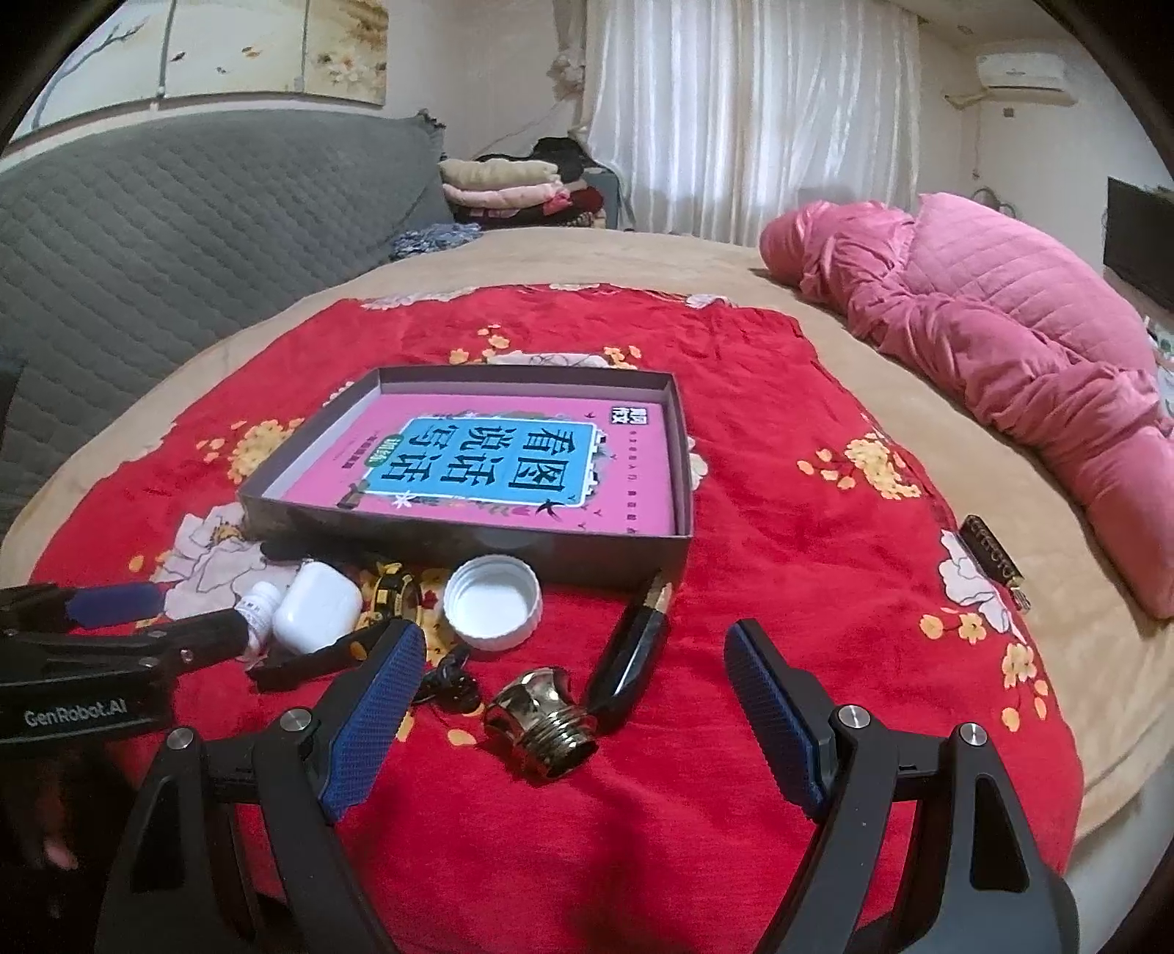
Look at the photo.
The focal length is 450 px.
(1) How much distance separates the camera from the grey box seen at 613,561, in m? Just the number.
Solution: 0.233
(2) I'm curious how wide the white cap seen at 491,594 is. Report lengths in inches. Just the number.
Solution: 2.0
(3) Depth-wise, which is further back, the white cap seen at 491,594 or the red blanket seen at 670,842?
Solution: white cap
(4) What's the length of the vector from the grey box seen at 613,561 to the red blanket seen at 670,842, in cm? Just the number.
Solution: 14.1
